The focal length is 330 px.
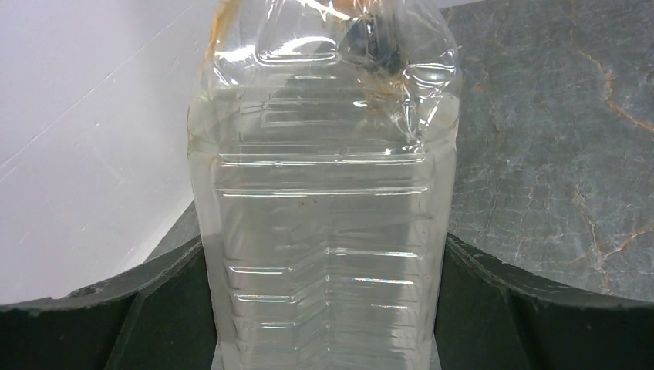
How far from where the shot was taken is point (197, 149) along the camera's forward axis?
3.45 inches

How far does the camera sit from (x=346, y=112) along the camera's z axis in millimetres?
85

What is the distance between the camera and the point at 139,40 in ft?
1.829

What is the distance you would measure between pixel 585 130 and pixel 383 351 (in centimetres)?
38.1

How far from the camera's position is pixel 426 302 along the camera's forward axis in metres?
0.103

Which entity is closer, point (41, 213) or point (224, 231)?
point (224, 231)

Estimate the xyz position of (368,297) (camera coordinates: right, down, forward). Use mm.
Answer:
(11, 33, 99)

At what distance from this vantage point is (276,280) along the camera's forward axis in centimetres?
9.6

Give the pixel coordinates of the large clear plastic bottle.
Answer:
(324, 193)

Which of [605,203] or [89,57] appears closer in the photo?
[605,203]

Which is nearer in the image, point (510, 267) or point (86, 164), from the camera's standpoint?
point (510, 267)

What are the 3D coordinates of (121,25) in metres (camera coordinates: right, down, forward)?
(-0.341, -0.259, 0.535)

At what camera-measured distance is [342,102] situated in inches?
3.33

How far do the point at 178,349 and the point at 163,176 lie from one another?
59.1 cm

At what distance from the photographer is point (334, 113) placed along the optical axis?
3.35 inches

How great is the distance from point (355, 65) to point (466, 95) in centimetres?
45.0

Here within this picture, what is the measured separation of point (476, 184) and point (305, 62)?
34.4 centimetres

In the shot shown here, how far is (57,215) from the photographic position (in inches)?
19.72
